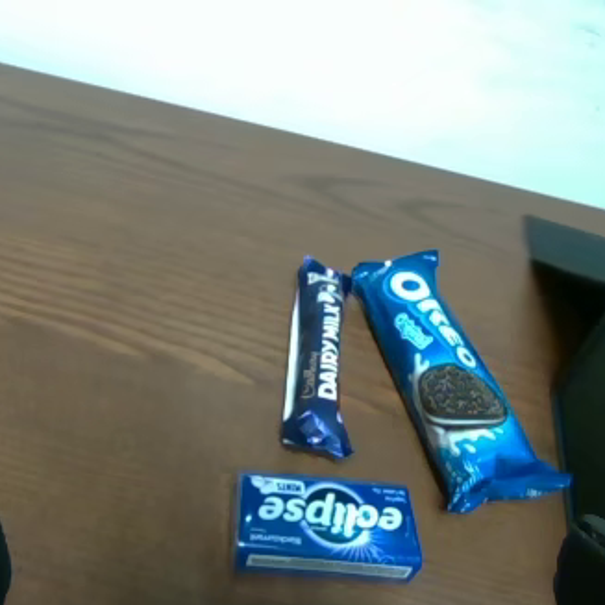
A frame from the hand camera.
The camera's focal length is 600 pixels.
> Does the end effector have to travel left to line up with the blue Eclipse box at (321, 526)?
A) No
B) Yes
A)
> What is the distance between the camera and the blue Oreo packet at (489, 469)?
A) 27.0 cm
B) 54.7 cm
A)
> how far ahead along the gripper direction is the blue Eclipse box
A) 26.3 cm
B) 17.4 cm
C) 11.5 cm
C)
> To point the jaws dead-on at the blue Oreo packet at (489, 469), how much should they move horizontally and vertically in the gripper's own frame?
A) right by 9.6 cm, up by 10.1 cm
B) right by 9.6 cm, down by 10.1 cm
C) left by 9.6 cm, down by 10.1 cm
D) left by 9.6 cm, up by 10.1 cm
B)
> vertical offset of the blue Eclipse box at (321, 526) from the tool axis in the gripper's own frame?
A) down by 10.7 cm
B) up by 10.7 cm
A)
